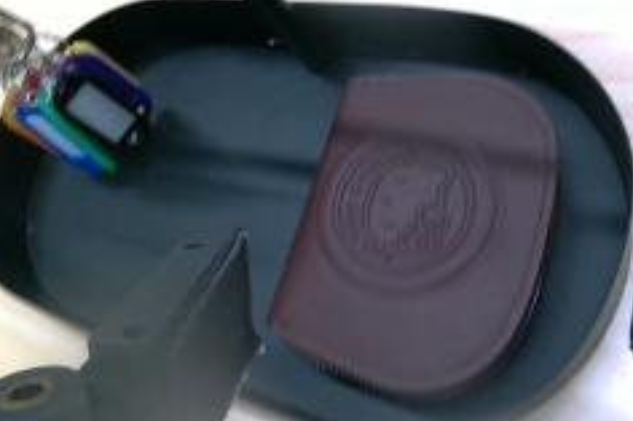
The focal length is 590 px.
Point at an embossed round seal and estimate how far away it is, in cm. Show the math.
Location: (422, 239)
Edge pixels: (320, 214), (494, 214)
Apparent span = 494 − 320 = 174 px
True span ≈ 5.9 cm
Depth = focal length × true span ÷ apparent span = 590 × 5.9 ÷ 174 = 20.0 cm
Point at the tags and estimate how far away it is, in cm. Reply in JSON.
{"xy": [76, 108], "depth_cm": 24.6}
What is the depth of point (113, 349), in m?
0.07
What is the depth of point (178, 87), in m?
0.29
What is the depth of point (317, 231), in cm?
19.8
